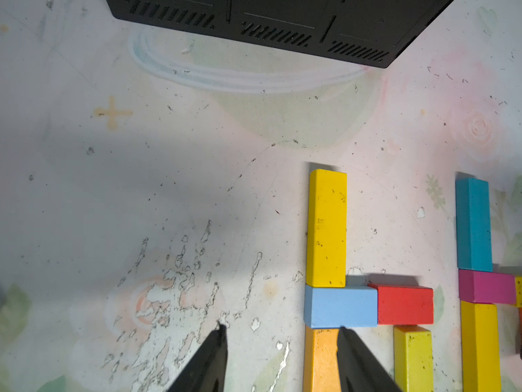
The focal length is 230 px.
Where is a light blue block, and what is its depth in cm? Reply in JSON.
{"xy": [334, 306], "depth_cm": 17.9}
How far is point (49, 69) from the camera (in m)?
0.158
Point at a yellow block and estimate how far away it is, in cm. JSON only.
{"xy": [327, 187], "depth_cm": 19.1}
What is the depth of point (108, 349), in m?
0.149
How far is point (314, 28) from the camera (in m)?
0.190
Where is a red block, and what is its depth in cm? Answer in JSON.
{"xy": [406, 305], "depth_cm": 19.9}
